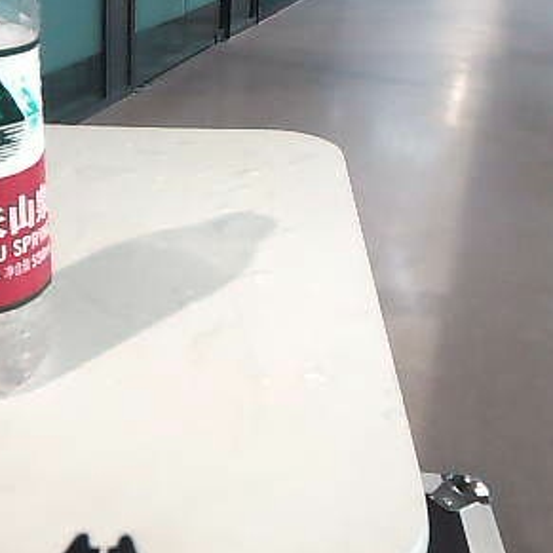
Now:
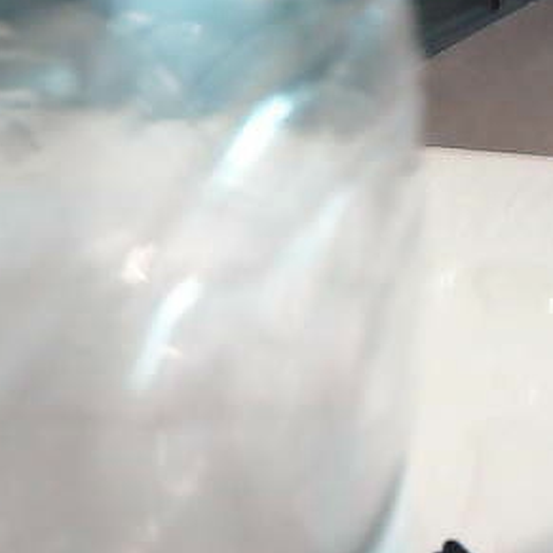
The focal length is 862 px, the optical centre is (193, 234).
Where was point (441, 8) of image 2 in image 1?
[61, 96]
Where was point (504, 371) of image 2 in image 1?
[93, 202]
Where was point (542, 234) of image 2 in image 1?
[114, 155]
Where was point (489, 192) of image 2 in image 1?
[85, 140]
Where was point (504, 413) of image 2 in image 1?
[93, 214]
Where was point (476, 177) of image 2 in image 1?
[77, 134]
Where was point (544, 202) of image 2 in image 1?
[115, 143]
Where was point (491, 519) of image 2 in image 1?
[87, 244]
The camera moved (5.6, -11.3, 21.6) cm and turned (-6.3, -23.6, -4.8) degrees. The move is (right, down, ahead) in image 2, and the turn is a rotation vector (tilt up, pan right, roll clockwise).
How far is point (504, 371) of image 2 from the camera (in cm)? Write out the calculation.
Same point in image 1: (93, 202)
Lens distortion: small
Corrected for the turn = (93, 202) rotated by (6.3, 23.6, 4.8) degrees = (465, 109)
Disparity in y = 109 - 371 = -262 px
Pixels from centre = 109 - 234 = -125 px
Depth = (focal length × move down - pixels from centre × move ahead) / disparity = (862 × (-11.3) - (-125) × 21.6) / (-262) = (-9740.6 - (-2700)) / (-262) = -7040.6 / (-262) = 26.9 cm
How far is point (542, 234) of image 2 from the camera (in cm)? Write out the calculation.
Same point in image 1: (114, 155)
Lens distortion: small
Corrected for the turn = (114, 155) rotated by (6.3, 23.6, 4.8) degrees = (493, 59)
Disparity in y = 59 - 234 = -175 px
Pixels from centre = 59 - 234 = -175 px
Depth = (focal length × move down - pixels from centre × move ahead) / disparity = (862 × (-11.3) - (-175) × 21.6) / (-175) = (-9740.6 - (-3780)) / (-175) = -5960.6 / (-175) = 34.1 cm
